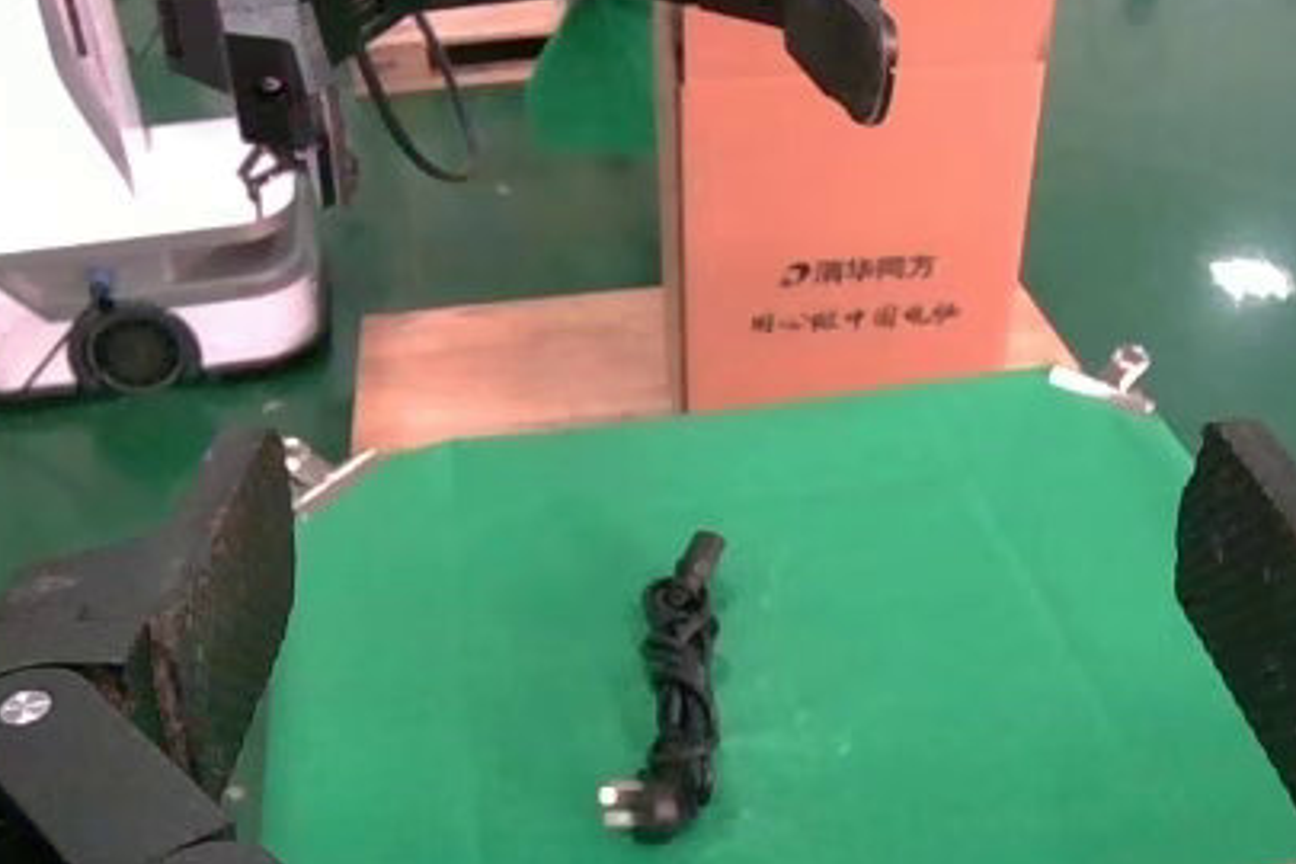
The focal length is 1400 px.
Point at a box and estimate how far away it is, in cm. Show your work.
Position in the image: (840, 222)
Edges: (667, 137), (1035, 137)
Apparent span = 1035 - 667 = 368 px
Real span ≈ 42.4 cm
Depth = focal length × real span / apparent span = 1400 × 42.4 / 368 = 161.3 cm
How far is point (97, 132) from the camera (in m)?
2.20
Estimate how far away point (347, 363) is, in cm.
241.5
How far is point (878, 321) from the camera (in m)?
1.72
